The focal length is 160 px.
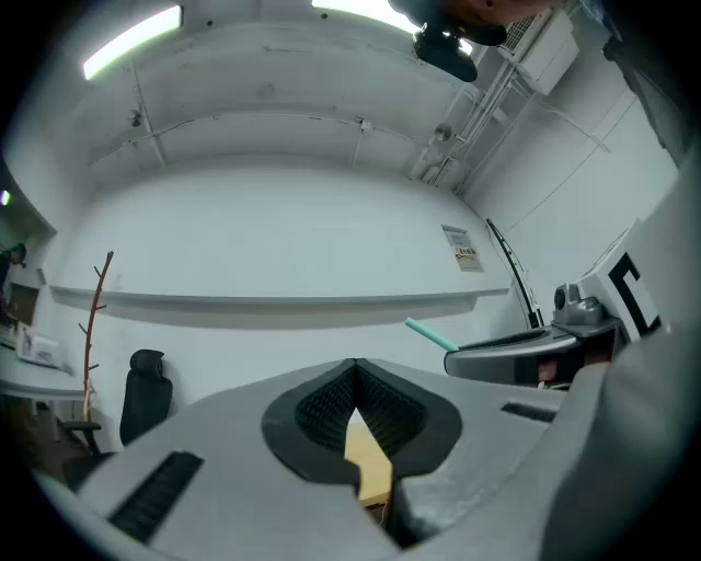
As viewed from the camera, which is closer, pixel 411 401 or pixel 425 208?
pixel 411 401

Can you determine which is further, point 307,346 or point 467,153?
point 467,153

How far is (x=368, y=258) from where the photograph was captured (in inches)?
43.44

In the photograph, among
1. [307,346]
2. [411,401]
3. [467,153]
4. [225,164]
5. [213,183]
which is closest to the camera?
[411,401]

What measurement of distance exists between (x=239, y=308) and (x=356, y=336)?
2.500ft

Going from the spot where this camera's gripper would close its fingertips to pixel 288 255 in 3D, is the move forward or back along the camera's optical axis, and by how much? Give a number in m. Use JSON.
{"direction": "forward", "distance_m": 0.853}

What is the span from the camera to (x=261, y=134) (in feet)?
3.983

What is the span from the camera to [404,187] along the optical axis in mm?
1690

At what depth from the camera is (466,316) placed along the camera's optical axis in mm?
1325

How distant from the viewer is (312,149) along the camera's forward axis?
4.842ft

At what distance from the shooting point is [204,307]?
84.0 cm

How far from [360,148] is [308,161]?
60.0 centimetres

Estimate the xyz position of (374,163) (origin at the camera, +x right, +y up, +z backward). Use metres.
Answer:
(0.276, 1.375, -1.738)

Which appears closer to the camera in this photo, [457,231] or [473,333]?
[473,333]

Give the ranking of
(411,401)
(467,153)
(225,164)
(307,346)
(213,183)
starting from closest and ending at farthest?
(411,401)
(307,346)
(213,183)
(225,164)
(467,153)

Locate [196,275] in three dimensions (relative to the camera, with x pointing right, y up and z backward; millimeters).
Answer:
(-903, 17, -760)

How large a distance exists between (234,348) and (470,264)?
6.636 ft

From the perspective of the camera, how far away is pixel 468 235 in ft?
5.416

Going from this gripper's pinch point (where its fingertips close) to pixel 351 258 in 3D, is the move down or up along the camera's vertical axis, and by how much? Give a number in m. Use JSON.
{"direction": "up", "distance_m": 0.187}

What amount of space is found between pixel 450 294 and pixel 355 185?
128.6cm

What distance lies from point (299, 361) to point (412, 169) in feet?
7.586

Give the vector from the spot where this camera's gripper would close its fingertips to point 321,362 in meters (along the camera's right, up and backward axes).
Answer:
(-0.182, -0.440, -0.794)

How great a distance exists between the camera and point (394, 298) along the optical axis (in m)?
1.104

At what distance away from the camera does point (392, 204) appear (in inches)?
57.60

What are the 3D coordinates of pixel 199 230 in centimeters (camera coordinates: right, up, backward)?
(-103.9, 33.0, -87.9)

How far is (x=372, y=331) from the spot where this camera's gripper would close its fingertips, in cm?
101.1

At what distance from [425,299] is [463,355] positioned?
1273mm
